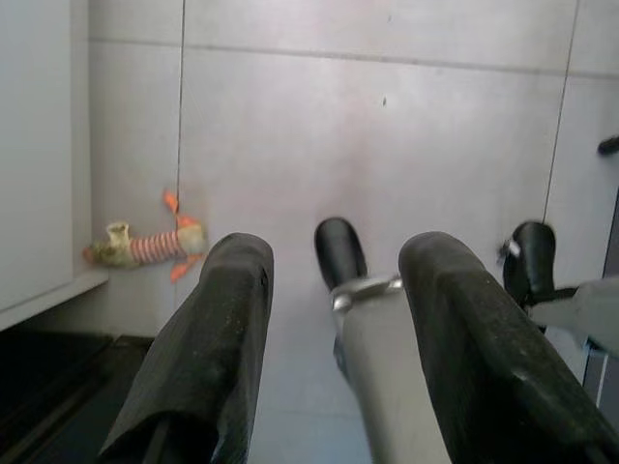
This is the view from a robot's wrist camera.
The distance between the camera and pixel column 456, row 210 comes out to sixty-two centimetres.
The distance between the camera and pixel column 572, row 175 comes out to sixty-one centimetres.
The distance between the camera and pixel column 46, row 293 comes out to fifty centimetres.
The distance between the camera and pixel column 594, row 294 comes out to forty-three centimetres.
The distance between the camera and pixel column 242, row 327 comes out to six centimetres.
The distance between the camera and pixel column 377, row 89 comes out to fifty-nine centimetres.
Measured point to point, pixel column 456, row 210 and pixel column 242, row 327 are sixty-one centimetres apart.
